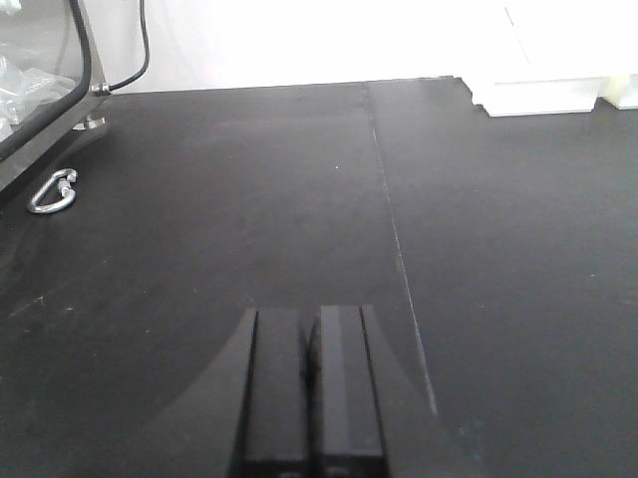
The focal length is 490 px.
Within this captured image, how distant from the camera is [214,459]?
0.217 ft

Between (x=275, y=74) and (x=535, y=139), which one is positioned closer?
(x=535, y=139)

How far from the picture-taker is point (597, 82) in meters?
0.607

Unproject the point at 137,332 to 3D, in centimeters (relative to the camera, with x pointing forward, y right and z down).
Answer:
(34.7, -12.0, 8.2)

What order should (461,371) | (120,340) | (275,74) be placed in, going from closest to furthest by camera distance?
(461,371) < (120,340) < (275,74)

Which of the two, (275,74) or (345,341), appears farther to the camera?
(275,74)

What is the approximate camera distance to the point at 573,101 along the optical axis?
62.7cm

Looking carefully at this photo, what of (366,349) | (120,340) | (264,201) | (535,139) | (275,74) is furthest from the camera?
(275,74)

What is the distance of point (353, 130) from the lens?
64.0 centimetres

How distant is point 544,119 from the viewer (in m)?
0.627

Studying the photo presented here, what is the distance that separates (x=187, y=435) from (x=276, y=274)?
0.322 metres

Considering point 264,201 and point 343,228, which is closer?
point 343,228

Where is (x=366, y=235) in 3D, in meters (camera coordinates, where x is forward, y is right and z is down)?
(0.433, 0.052, 0.017)

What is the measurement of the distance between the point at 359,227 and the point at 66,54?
494mm

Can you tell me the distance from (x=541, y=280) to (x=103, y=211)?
0.407 metres

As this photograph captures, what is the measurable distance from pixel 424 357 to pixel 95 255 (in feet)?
0.960

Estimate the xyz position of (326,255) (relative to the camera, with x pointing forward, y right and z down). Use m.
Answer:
(0.412, 0.016, 0.033)

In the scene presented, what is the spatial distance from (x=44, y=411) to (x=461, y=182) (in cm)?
40.4

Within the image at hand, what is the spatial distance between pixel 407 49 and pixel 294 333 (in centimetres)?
77.5

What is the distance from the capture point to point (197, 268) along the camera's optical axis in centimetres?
40.8

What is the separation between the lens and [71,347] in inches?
13.36

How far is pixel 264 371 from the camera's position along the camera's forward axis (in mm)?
90

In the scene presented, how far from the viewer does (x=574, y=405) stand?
276mm
